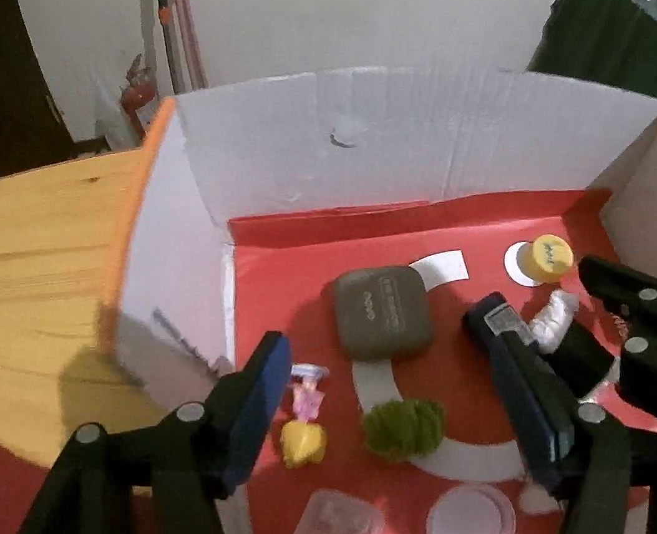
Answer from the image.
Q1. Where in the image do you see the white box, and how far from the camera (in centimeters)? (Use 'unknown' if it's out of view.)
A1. x=402, y=131, 17.2 centimeters

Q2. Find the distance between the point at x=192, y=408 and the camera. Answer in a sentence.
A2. From the viewpoint of this photo, the point at x=192, y=408 is 8.1 centimeters away.

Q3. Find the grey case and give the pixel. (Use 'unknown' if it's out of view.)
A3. x=384, y=312

